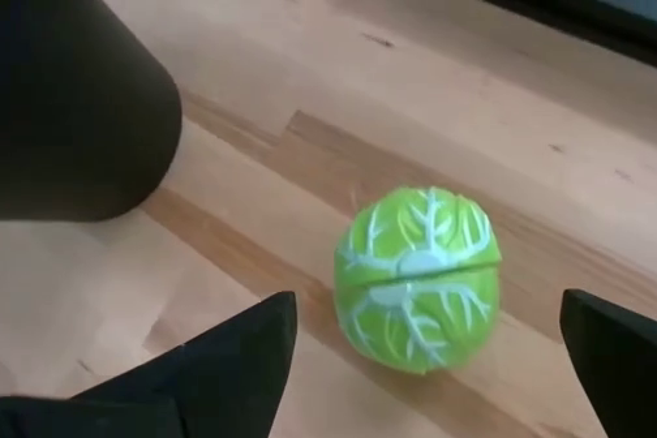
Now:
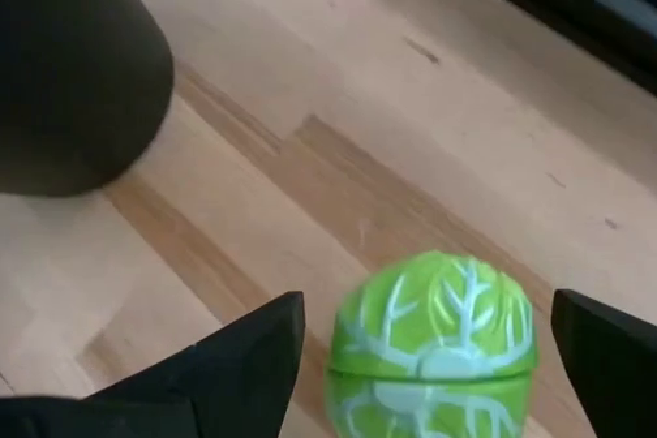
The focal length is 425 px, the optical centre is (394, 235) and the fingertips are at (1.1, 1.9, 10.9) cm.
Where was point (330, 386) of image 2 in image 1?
[338, 304]
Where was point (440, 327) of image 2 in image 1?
[410, 237]
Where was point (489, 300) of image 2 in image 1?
[447, 212]
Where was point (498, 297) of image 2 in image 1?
[454, 209]
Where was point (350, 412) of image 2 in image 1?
[355, 318]
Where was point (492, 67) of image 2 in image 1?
[437, 41]
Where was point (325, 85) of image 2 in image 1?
[303, 84]
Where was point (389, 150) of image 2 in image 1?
[364, 126]
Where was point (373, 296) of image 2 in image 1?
[357, 225]
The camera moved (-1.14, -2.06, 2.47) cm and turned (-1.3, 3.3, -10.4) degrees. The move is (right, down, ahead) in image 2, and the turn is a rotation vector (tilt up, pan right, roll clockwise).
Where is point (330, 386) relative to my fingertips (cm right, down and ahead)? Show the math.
Same point in image 1: (338, 304)
Lens distortion: small
Without the rotation = (338, 304) rotated by (1.3, -3.3, 10.4) degrees = (302, 281)
Shift in y = 281 - 386 = -105 px
Pixels from centre = 281 - 235 = 46 px
Depth = (focal length * move down - pixels from centre * move ahead) / shift = (425 * (-2.06) - 46 * 2.47) / (-105) = (-875.5 - 113.62) / (-105) = -989.12 / (-105) = 9.4 cm
Right of the camera = (x - centre x) * depth / focal length = (330 - 394) * 9.4 / 425 = -1.4 cm
Down from the camera = (y - centre y) * depth / focal length = (386 - 235) * 9.4 / 425 = 3.3 cm
From the fingertips = (right, down, depth) - fingertips = (-1.4, 3.3, 9.4) - (1.1, 1.9, 10.9) = (-2.5, 1.4, -1.5) cm
Would closing now pinch that exact spot? maybe
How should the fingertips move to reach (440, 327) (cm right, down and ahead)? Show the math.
Same point in image 1: (410, 237)
Lens distortion: small
Without the rotation = (410, 237) rotated by (1.3, -3.3, 10.4) degrees = (386, 228)
Shift in y = 228 - 327 = -99 px
Pixels from centre = 228 - 235 = -7 px
Depth = (focal length * move down - pixels from centre * move ahead) / shift = (425 * (-2.06) - (-7) * 2.47) / (-99) = (-875.5 - (-17.29)) / (-99) = -858.21 / (-99) = 8.7 cm
Right of the camera = (x - centre x) * depth / focal length = (440 - 394) * 8.7 / 425 = 0.9 cm
Down from the camera = (y - centre y) * depth / focal length = (327 - 235) * 8.7 / 425 = 1.9 cm
From the fingertips = (right, down, depth) - fingertips = (0.9, 1.9, 8.7) - (1.1, 1.9, 10.9) = (-0.2, 0.0, -2.2) cm
Would closing now pinch that exact spot? yes
